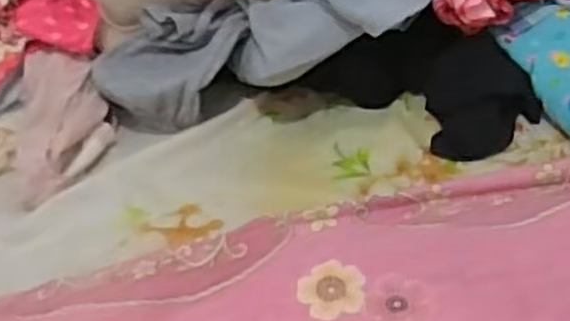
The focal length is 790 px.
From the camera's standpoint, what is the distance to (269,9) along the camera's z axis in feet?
2.631

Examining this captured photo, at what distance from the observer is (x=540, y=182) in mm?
678

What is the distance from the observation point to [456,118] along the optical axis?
762 mm

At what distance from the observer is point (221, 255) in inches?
26.52

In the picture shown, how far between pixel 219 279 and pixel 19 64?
35.9 cm

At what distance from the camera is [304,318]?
2.065ft

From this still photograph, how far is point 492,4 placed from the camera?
2.478 ft

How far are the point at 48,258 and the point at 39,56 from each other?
9.11 inches

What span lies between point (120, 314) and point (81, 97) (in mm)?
300

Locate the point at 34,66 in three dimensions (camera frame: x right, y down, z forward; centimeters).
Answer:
(-25.9, -10.1, 87.8)

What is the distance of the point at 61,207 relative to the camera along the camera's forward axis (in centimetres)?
79.7

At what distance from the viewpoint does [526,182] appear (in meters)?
0.685

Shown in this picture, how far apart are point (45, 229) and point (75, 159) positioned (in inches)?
3.19

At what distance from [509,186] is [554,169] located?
4.2 cm

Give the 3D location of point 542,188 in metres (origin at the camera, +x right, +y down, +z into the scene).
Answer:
(0.227, 0.025, 0.680)

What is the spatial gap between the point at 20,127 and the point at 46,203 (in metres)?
0.099

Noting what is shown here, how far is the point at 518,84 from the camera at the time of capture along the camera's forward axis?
778mm

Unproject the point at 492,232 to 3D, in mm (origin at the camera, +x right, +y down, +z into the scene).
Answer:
(170, 59, 639)
